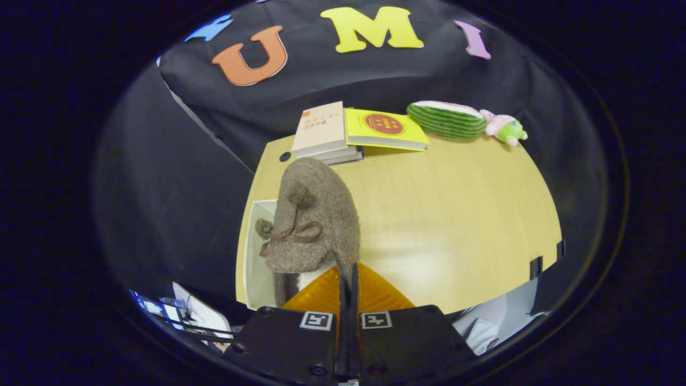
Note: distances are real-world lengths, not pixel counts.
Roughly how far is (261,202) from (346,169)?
321 millimetres

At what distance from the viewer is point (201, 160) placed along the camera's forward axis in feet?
2.159

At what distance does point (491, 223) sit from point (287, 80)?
36.87 inches

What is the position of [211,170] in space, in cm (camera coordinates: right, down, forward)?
(-73.8, -18.5, 73.1)

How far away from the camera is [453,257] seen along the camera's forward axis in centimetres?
35.9

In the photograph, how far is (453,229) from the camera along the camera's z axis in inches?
15.81

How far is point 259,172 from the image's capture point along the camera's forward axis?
26.79 inches

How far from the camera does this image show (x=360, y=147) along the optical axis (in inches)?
22.22

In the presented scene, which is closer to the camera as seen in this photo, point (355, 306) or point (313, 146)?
point (355, 306)

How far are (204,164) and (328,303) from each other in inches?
39.14

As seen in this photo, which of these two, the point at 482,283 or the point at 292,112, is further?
the point at 292,112

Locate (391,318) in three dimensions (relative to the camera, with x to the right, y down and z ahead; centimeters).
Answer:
(2.1, 6.6, 6.5)

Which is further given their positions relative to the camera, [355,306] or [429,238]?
[429,238]

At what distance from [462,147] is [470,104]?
0.426 m

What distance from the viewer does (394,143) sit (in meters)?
0.515

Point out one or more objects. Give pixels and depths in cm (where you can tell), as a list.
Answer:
- shoe (313, 220)
- table (455, 214): 41.9 cm
- books (327, 134): 50.7 cm
- white storage box (254, 262): 31.7 cm

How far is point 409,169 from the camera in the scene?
0.529 metres

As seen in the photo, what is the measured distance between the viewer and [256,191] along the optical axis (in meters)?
0.629
